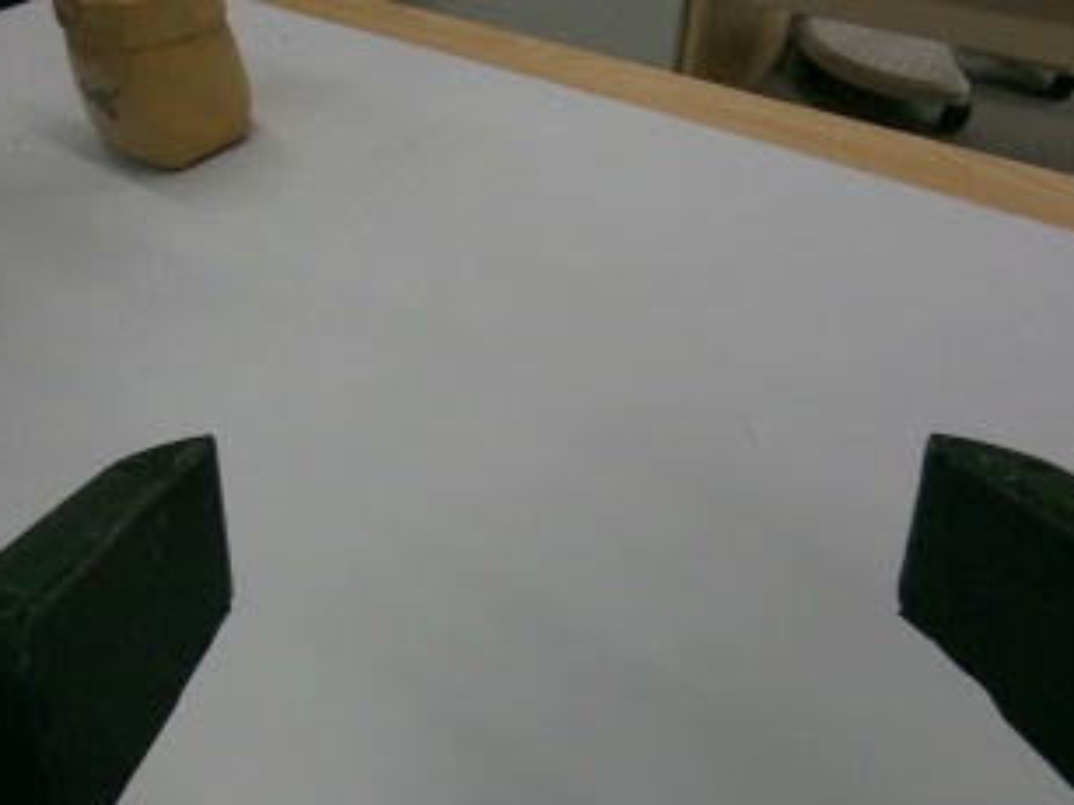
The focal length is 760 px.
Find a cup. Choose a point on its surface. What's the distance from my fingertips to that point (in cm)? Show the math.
Where the fingertips would meet: at (555, 463), depth ≈ 11.2 cm
Cup: at (155, 82), depth ≈ 33.6 cm
Forward = object depth - fingertip depth = 33.6 - 11.2 = 22.4 cm
Right of the fingertips ≈ -16.0 cm
Down from the fingertips ≈ -15.6 cm
Total distance = √(forward² + right² + down²) = √(22.4² + (-16.0)² + (-15.6)²) = 31.6 cm
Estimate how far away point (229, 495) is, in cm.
23.4
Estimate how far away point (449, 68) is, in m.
0.45
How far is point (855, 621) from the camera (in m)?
0.20
